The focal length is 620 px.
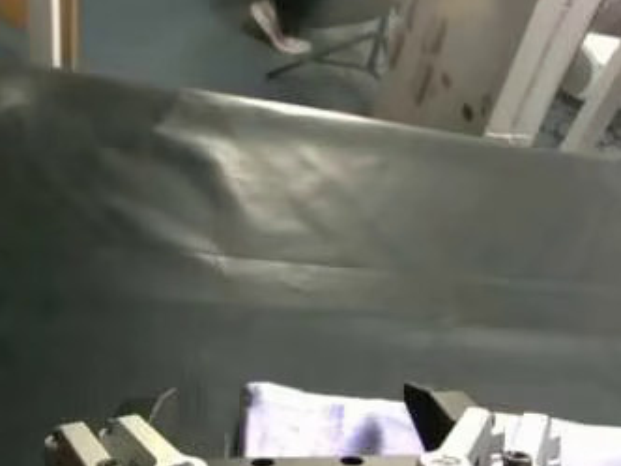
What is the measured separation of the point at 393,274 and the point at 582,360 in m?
0.096

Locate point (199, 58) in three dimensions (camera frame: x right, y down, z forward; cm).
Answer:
(-43.6, -67.2, 238.5)

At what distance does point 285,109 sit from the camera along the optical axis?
0.418 meters

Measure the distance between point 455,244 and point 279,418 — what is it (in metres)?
0.158

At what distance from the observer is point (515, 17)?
119.3 centimetres

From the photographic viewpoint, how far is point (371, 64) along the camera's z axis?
8.279 feet

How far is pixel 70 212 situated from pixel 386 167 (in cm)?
19.2

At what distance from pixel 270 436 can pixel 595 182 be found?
31.5 cm

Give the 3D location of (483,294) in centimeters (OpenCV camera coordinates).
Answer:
(8.6, 3.1, 31.5)

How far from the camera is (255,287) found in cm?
28.3

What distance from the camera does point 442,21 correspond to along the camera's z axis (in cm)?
153.3

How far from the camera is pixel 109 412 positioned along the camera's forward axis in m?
0.217

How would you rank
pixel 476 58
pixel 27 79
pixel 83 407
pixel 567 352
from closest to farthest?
pixel 83 407
pixel 567 352
pixel 27 79
pixel 476 58

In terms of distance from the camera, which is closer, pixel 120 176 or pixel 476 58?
pixel 120 176

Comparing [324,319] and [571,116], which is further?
[571,116]

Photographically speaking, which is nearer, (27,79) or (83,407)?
(83,407)

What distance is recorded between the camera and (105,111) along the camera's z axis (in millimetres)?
367

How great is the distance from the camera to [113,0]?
2635mm

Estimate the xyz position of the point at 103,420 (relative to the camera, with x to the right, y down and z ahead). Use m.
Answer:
(-0.074, 0.067, 0.213)

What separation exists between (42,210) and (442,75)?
134.6 cm

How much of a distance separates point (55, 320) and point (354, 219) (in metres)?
0.166

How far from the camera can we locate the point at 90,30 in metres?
2.368

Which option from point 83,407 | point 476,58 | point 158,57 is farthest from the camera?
point 158,57
